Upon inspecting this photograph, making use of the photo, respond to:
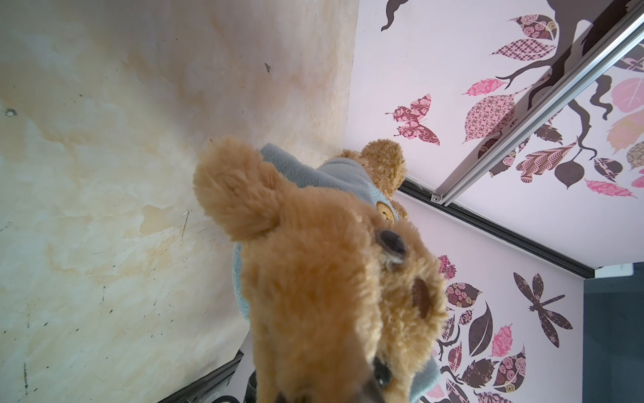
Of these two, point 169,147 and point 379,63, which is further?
point 379,63

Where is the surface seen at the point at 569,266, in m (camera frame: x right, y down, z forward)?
(0.848, 0.245, 0.781)

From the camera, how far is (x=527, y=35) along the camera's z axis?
0.407m

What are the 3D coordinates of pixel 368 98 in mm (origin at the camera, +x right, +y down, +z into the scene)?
(128, -262, 679)

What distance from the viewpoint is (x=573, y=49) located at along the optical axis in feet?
1.284

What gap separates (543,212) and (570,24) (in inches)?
20.42

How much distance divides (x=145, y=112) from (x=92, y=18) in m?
0.054

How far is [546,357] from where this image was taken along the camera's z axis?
688mm

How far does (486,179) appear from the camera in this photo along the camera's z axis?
697 millimetres

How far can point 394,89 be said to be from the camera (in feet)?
2.029

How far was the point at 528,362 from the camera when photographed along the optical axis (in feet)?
2.242

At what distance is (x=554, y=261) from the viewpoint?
78.7cm

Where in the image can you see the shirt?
(334,175)

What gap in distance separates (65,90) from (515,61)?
64.0cm

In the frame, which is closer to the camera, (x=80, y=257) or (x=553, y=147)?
(x=80, y=257)

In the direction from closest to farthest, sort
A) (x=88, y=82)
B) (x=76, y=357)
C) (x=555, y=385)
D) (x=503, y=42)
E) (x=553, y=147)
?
(x=88, y=82) < (x=76, y=357) < (x=503, y=42) < (x=553, y=147) < (x=555, y=385)

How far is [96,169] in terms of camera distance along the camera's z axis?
149 millimetres

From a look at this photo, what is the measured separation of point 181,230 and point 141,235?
0.144 ft
